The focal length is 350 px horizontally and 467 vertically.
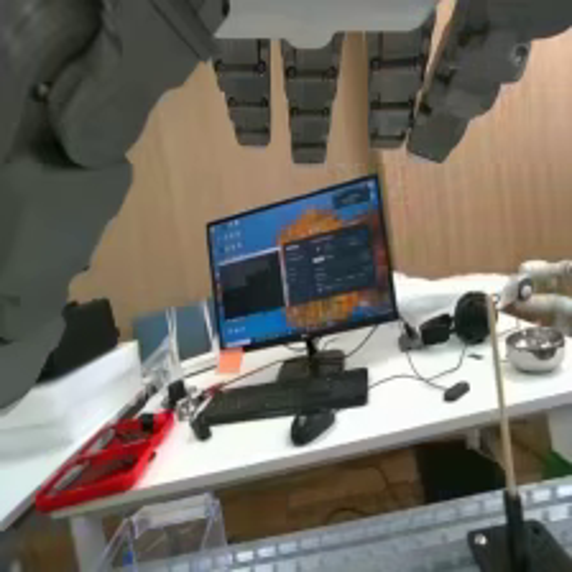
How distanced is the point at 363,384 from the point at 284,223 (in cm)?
43.2

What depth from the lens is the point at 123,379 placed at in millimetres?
1228

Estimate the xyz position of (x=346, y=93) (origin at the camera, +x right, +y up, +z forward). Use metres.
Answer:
(0.427, 1.098, 2.654)

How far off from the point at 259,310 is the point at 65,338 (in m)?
0.584

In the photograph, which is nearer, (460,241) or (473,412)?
(473,412)

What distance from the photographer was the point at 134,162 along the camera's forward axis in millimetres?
2804

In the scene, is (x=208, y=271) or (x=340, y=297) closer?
(x=340, y=297)

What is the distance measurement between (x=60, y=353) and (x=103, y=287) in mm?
2026

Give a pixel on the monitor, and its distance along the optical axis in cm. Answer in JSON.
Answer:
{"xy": [305, 264], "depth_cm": 103.5}

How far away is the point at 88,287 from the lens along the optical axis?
285.1cm

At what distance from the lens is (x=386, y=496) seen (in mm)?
1679

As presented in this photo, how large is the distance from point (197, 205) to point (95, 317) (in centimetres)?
169.5

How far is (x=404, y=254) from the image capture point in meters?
2.467

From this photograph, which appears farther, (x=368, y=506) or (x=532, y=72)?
(x=532, y=72)

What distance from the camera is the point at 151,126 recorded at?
2.787m

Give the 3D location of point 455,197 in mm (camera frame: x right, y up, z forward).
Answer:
(1163, 458, 2441)

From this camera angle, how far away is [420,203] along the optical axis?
2.446 meters

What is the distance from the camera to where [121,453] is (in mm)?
793

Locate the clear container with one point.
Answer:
(180, 514)
